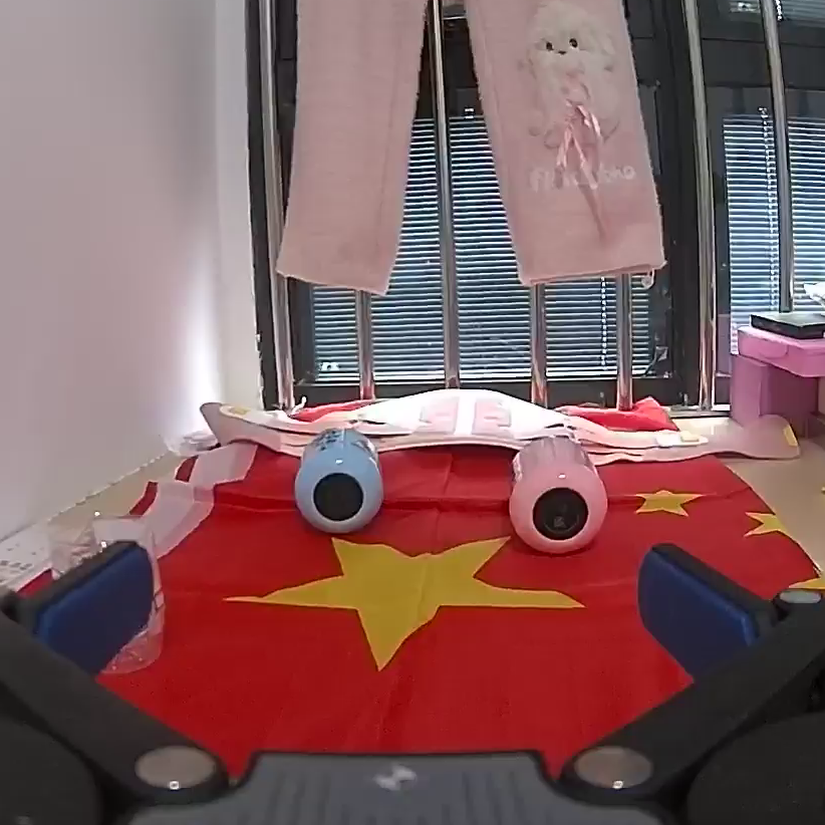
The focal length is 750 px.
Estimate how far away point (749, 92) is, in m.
1.027
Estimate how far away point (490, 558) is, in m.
0.595
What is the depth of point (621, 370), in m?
1.083
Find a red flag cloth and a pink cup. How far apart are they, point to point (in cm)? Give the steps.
Red flag cloth: at (426, 632), depth ~ 47.0 cm
Pink cup: at (559, 501), depth ~ 58.3 cm
Difference in the image plane ~ 12.9 cm
Depth difference = 58.3 - 47.0 = 11.3 cm
Distance = sqrt(difference in the image plane**2 + depth difference**2) = sqrt(12.9**2 + 11.3**2) = 17.1 cm
